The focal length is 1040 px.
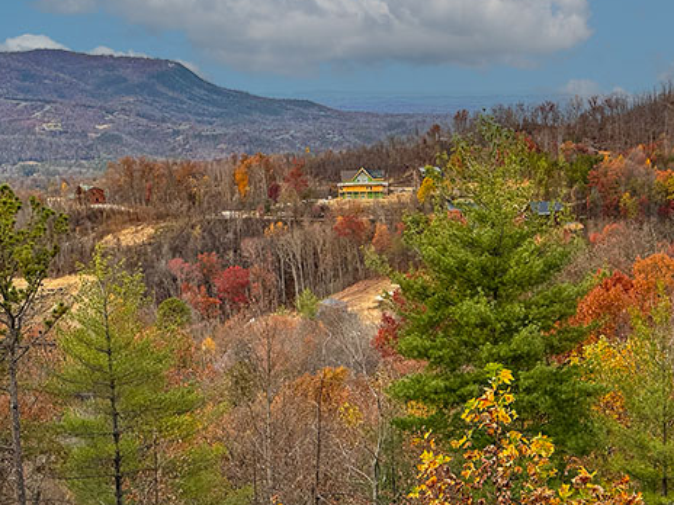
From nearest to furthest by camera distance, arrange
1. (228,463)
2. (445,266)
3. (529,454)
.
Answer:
1. (529,454)
2. (445,266)
3. (228,463)

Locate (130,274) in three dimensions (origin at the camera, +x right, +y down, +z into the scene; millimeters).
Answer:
(-5064, 608, 27755)

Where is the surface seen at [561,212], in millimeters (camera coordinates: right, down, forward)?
(5003, -897, 22730)

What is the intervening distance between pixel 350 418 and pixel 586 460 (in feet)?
35.4

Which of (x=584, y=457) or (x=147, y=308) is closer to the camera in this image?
(x=584, y=457)

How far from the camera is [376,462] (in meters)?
21.7

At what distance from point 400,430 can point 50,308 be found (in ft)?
24.0

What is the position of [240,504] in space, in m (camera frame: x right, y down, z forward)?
(-2.43, 6.63, 27.94)

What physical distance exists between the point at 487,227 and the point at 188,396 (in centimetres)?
960

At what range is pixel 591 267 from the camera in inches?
1944

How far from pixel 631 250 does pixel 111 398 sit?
4792 centimetres

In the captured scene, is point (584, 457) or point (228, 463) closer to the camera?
point (584, 457)

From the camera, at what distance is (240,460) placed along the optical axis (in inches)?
1443

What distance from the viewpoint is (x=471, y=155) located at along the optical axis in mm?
25105

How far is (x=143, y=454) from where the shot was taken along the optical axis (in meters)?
26.3

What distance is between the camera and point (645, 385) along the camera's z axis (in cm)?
2091

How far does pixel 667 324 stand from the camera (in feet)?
79.0

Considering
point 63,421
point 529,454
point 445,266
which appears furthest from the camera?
point 63,421

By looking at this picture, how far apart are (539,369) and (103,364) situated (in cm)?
1034

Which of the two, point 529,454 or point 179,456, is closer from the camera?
point 529,454

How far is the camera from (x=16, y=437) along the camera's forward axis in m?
19.5

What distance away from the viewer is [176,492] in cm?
2767

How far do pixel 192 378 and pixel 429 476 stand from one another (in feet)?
96.1
